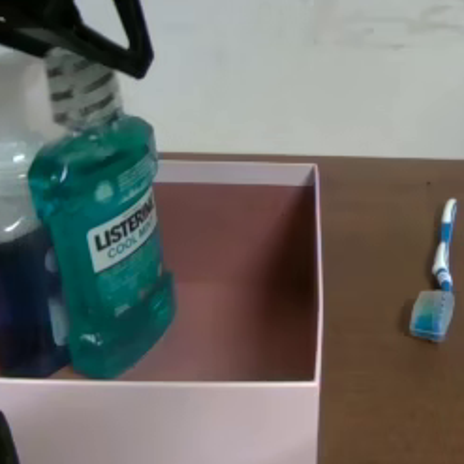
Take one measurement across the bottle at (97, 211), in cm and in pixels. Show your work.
Actual span: about 5.9 cm
Edges: (42, 218), (154, 204)
Apparent span = sqrt((154 - 42)^2 + (218 - 204)^2) = 113 px
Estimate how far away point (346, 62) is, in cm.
58.5
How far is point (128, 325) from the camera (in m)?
0.33
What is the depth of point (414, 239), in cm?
48.4
